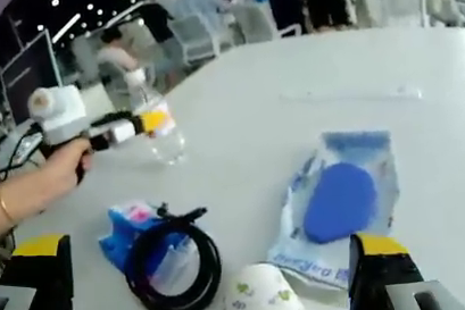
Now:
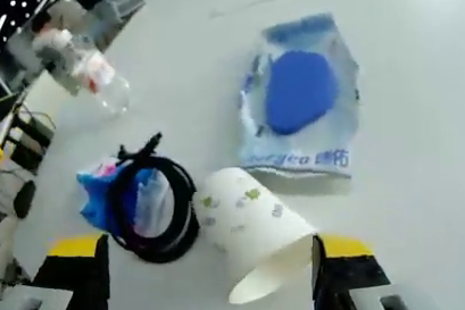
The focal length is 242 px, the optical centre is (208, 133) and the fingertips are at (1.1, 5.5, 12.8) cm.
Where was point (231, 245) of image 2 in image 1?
out of view
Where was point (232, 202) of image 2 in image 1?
[266, 297]
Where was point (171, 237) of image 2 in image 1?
[183, 301]
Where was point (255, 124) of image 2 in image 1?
[292, 225]
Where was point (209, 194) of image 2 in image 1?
[246, 282]
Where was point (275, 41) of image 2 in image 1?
[334, 148]
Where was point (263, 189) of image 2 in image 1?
[291, 291]
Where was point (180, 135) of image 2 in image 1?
[221, 212]
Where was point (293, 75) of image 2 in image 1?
[340, 188]
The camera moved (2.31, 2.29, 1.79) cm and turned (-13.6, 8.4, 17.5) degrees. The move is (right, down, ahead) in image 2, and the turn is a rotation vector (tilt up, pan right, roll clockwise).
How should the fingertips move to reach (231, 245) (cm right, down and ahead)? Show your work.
Match in image 1: out of view, so can't triangulate
Depth by eye ~ 12.3 cm
Right of the camera ~ 1.3 cm
Down from the camera ~ 6.3 cm
Offset = (right, down, depth) - fingertips = (1.3, 6.3, 12.3) - (1.1, 5.5, 12.8) = (0.2, 0.8, -0.5) cm
Between the fingers? yes
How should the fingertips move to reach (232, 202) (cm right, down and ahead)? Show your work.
Match in image 1: (266, 297)
Lens distortion: too large to triangulate
Depth by eye ~ 14.1 cm
Right of the camera ~ 1.5 cm
Down from the camera ~ 4.2 cm
Offset = (right, down, depth) - fingertips = (1.5, 4.2, 14.1) - (1.1, 5.5, 12.8) = (0.4, -1.3, 1.3) cm
Between the fingers? maybe
